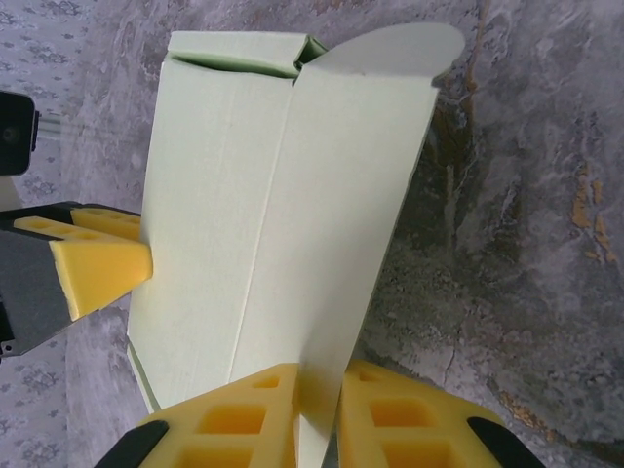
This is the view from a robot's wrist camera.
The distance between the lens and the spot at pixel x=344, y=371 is 8 centimetres.
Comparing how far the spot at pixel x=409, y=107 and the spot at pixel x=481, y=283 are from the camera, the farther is the spot at pixel x=481, y=283.
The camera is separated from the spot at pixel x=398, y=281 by 12 centimetres.
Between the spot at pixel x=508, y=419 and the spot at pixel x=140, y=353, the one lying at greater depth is the spot at pixel x=140, y=353.
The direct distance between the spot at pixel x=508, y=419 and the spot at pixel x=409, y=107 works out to 8 centimetres.
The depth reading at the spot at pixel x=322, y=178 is 9 centimetres.
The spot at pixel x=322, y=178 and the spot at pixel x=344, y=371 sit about 4 centimetres from each other.
